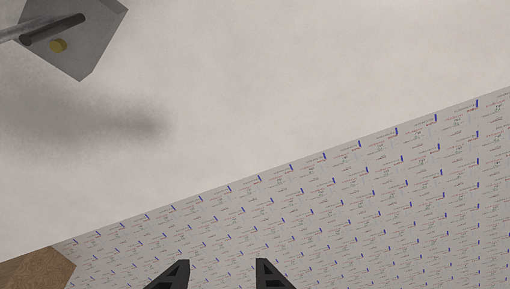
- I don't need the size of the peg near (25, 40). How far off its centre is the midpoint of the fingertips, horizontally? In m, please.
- 0.132 metres
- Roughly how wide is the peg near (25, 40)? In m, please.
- 0.006 metres
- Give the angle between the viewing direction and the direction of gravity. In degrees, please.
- 34 deg
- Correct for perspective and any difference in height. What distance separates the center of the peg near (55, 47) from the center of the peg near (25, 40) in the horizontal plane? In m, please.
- 0.028 metres
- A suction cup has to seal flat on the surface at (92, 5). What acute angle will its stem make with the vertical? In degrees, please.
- 0 deg
